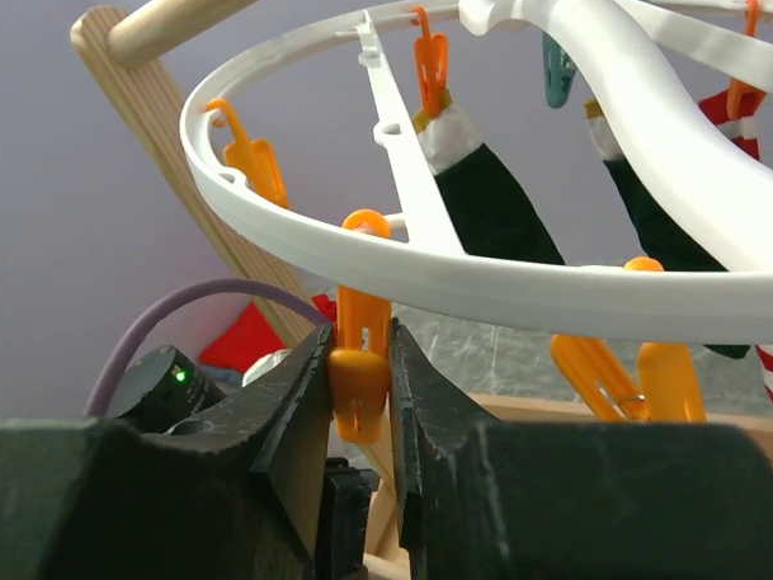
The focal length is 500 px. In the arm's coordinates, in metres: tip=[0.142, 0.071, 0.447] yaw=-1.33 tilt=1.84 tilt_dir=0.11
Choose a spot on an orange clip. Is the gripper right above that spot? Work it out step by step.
Orange clip: pixel (358, 361)
Going straight down, the gripper lands at: (359, 334)
Error right in the image ~ 0.001 m
Error up in the image ~ -0.015 m
Image right, in the arm's axes = (cos(yaw), sin(yaw)) = (cos(-1.33), sin(-1.33)) = (0.238, -0.971)
Image up, in the arm's axes = (-sin(yaw), cos(yaw)) = (0.971, 0.238)
Move = error right * image right + error up * image up = 0.001 * (0.238, -0.971) + (-0.015) * (0.971, 0.238) = (-0.014, -0.005) m
New position = tip + move = (0.142, 0.071) + (-0.014, -0.005) = (0.128, 0.066) m
Length of the move = sqrt((-0.014)**2 + (-0.005)**2) = 0.015 m
Lined up (within 0.02 m)? 0.015 < 0.02, so yes
